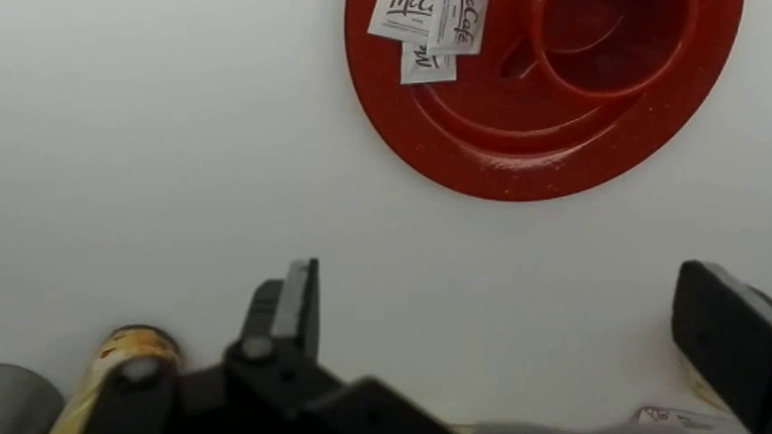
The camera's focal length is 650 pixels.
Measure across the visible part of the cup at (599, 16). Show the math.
Actual size ≈ 9.8 cm
Edges: (527, 15), (696, 18)
Size in pixels = √((696 - 527)² + (18 - 15)²) = 169 px
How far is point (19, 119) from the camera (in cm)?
49.5
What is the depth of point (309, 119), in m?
0.49
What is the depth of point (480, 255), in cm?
54.2
